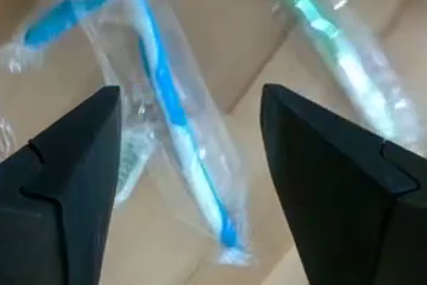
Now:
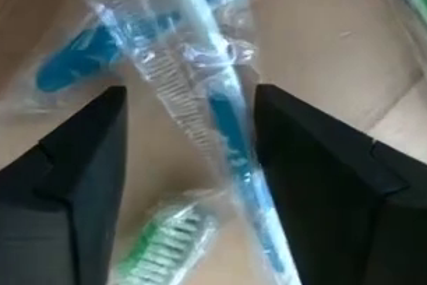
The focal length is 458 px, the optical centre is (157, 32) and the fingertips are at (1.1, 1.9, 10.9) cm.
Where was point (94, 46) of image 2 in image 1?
[64, 14]
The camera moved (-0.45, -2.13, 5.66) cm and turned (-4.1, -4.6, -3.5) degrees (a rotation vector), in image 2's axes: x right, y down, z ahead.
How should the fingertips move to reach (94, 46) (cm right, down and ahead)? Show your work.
In image 1: (64, 14)
Lens distortion: small
Corrected for the turn = (64, 14) rotated by (4.1, 4.6, 3.5) degrees = (104, -23)
Parallax in y = -23 − 46 = -69 px
Pixels from centre = -23 − 32 = -55 px
Depth = (focal length × move down − pixels from centre × move ahead) ÷ parallax = (458 × (-2.13) − (-55) × 5.66) ÷ (-69) = (-975.54 − (-311.3)) ÷ (-69) = -664.24 ÷ (-69) = 9.6 cm
Right of the camera = (x − centre x) × depth ÷ focal length = (94 − 157) × 9.6 ÷ 458 = -1.3 cm
Down from the camera = (y − centre y) × depth ÷ focal length = (46 − 32) × 9.6 ÷ 458 = 0.3 cm
Offset = (right, down, depth) − fingertips = (-1.3, 0.3, 9.6) − (1.1, 1.9, 10.9) = (-2.4, -1.6, -1.3) cm
If I closed now, would that point be between the fingertips? no
